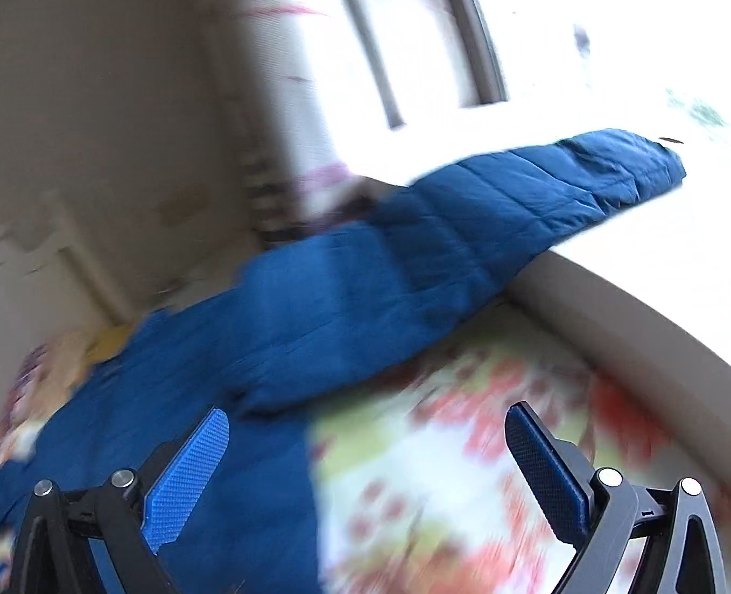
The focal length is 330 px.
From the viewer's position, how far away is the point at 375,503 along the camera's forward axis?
0.554 ft

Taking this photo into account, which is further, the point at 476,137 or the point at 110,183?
the point at 110,183

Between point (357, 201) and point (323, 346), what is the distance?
0.864ft

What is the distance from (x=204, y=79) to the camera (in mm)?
801

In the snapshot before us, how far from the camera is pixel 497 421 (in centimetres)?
18.5

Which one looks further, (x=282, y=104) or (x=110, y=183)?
(x=110, y=183)

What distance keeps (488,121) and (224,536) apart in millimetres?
614

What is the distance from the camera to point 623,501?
0.048 metres

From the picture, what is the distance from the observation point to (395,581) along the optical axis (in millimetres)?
127

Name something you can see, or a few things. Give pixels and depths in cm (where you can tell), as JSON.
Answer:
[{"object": "floral bedspread", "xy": [473, 497], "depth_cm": 15.3}, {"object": "window", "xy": [608, 23]}]

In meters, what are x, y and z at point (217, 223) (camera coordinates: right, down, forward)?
(-0.504, -0.257, 1.048)

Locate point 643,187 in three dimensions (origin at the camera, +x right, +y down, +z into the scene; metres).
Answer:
(0.226, -0.094, 0.192)

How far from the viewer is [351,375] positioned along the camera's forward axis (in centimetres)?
22.1

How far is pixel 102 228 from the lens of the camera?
86.3cm

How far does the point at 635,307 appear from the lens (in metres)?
0.144

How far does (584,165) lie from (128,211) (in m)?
1.195

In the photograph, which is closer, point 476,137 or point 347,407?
point 347,407

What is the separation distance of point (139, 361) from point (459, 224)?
40.5cm
